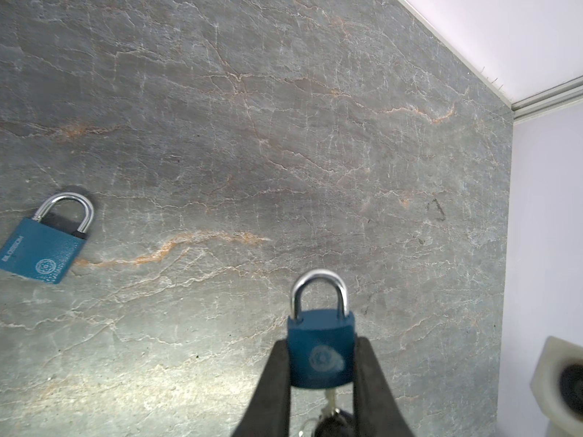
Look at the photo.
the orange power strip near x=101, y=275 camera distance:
Not visible.
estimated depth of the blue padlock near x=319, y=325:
9cm.
